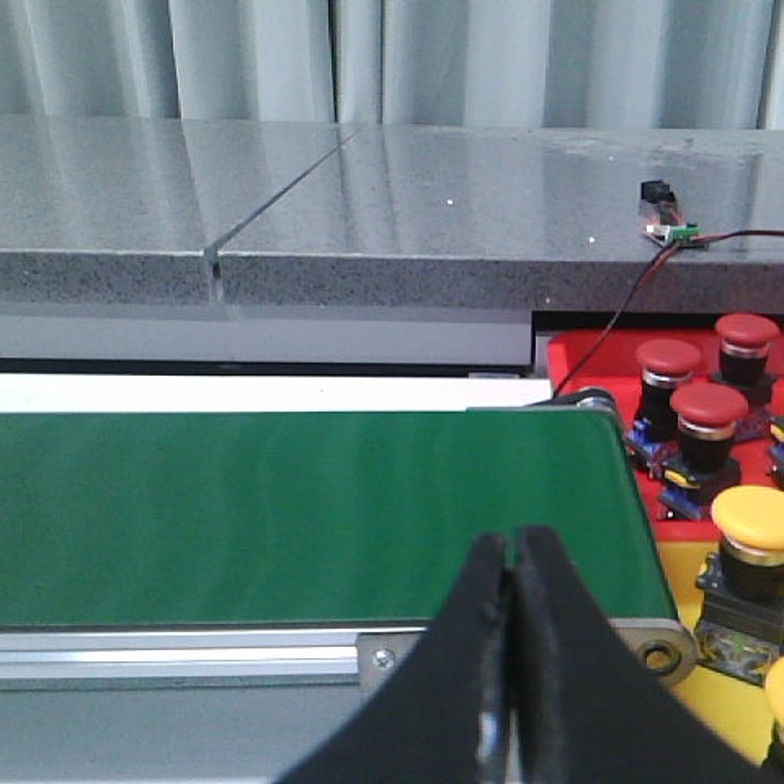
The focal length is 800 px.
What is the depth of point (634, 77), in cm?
119.9
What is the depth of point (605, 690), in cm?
7.4
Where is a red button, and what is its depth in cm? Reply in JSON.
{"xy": [668, 358], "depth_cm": 45.1}
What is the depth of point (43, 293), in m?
0.565
